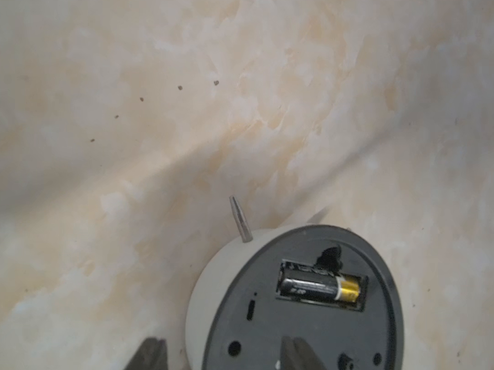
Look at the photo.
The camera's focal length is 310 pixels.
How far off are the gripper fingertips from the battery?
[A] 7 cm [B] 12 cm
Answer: [A]
